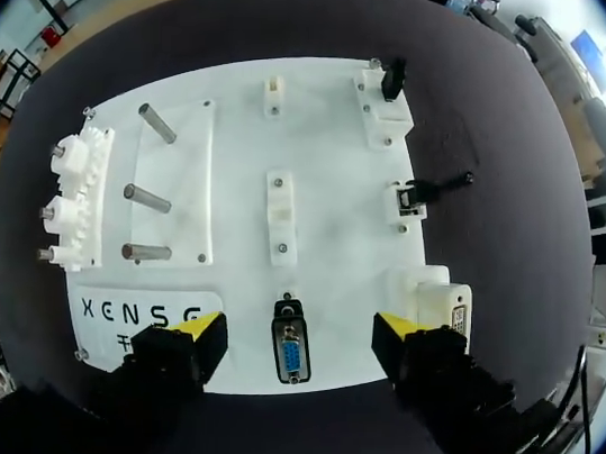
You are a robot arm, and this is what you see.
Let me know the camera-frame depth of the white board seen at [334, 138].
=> 15.5 centimetres
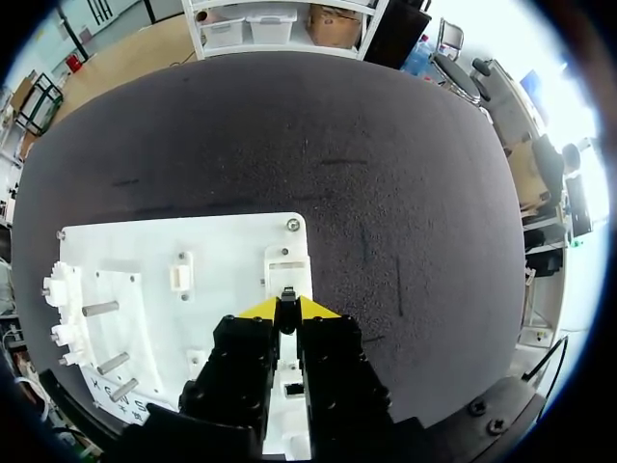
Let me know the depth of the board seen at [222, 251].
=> 14.1 centimetres
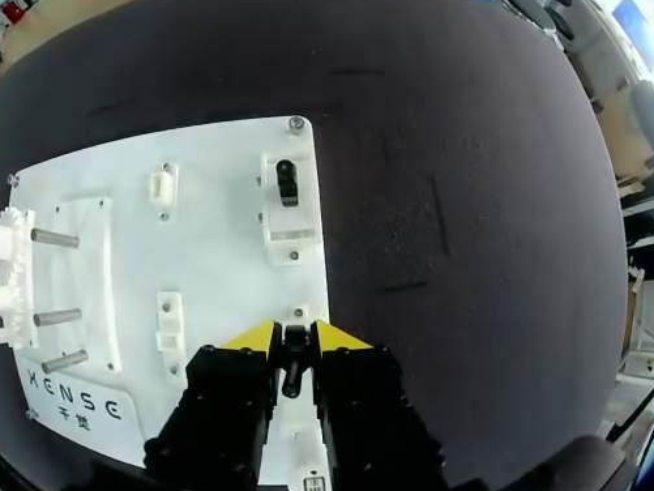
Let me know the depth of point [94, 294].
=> 13.1 centimetres
